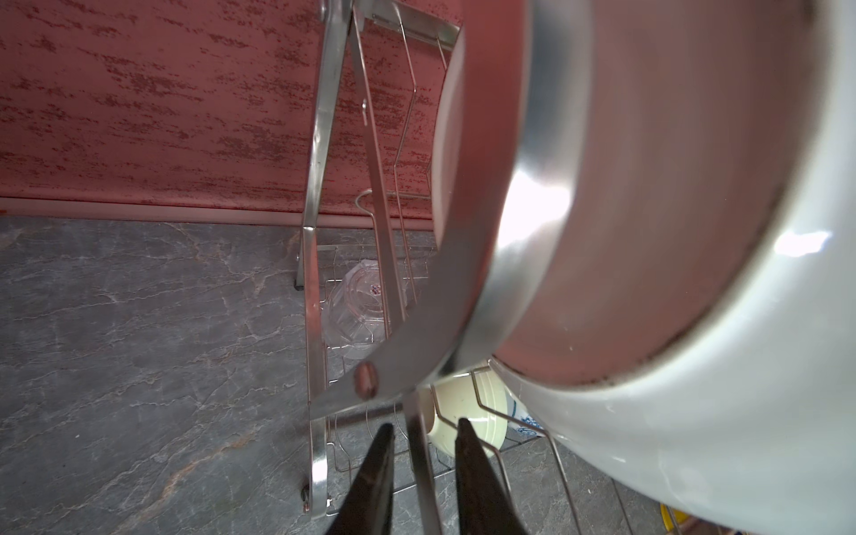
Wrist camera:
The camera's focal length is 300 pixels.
the dish rack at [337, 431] separation from fingertips ... 319 mm
